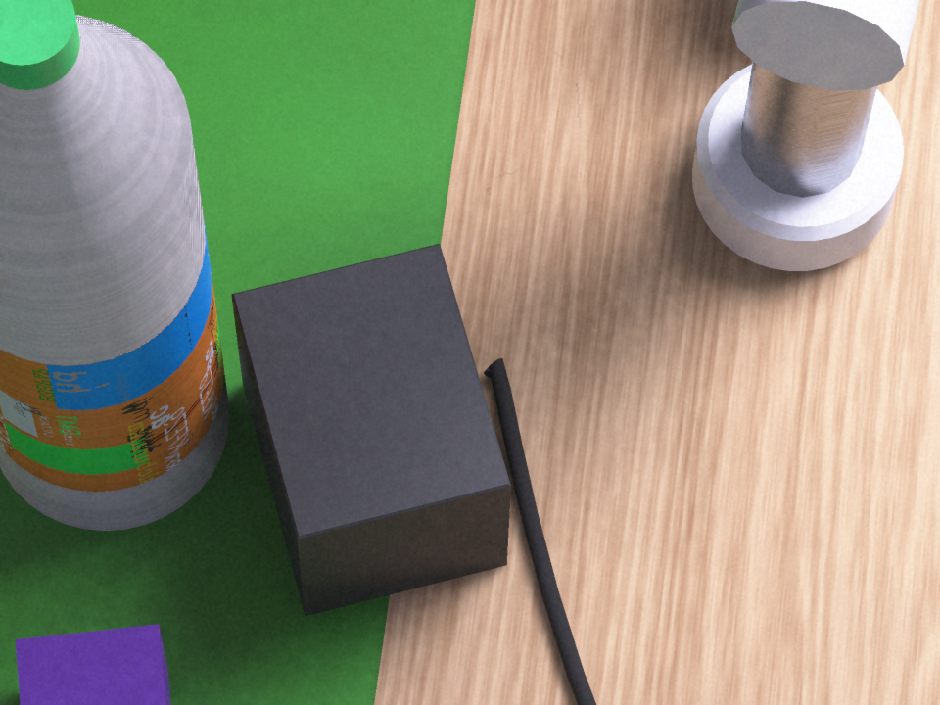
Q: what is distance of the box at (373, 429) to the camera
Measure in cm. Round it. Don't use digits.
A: One hundred twenty-eight centimetres.
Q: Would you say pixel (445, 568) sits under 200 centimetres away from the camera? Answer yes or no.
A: Yes.
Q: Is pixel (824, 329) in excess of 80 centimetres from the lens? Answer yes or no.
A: Yes.
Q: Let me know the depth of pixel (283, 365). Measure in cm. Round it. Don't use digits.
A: One hundred twenty-nine centimetres.
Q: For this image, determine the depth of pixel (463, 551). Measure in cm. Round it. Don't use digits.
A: One hundred thirty-two centimetres.
